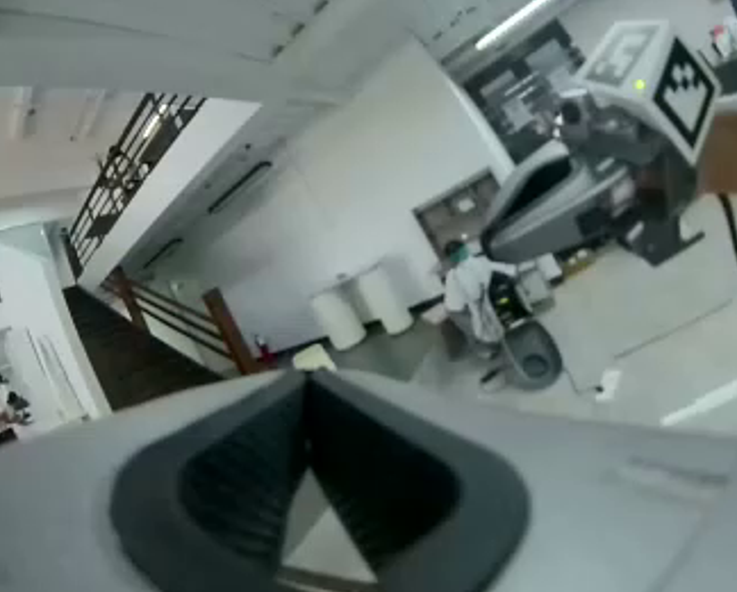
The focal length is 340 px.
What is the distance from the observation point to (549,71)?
4.782 meters

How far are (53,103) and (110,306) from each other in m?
4.169

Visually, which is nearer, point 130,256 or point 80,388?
point 80,388

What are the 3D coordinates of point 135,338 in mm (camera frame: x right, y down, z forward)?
(-3179, 751, 4202)

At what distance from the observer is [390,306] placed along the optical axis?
3.672 m

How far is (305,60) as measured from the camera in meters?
2.161

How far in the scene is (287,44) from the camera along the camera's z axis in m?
2.123

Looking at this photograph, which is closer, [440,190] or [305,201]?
[440,190]

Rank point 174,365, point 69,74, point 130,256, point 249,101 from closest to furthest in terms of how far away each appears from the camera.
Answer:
1. point 69,74
2. point 249,101
3. point 174,365
4. point 130,256

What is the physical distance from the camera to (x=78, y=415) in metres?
2.530

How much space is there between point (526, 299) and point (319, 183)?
2.610m

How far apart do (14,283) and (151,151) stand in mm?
2483

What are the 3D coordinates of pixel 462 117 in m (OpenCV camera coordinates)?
(1.006, -1.702, 3.134)

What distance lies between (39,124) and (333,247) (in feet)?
21.398

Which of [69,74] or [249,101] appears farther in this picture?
[249,101]

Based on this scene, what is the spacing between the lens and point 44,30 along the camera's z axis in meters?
0.765

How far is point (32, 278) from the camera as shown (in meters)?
2.286

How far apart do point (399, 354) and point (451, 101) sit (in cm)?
247.9

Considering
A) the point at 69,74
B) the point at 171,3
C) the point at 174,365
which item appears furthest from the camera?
the point at 174,365

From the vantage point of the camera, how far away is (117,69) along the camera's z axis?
116.1 cm

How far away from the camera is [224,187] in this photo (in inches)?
167.73

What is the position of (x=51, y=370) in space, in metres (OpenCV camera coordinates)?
(-3.075, 0.966, 2.633)

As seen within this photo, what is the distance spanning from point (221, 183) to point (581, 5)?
6.368 m
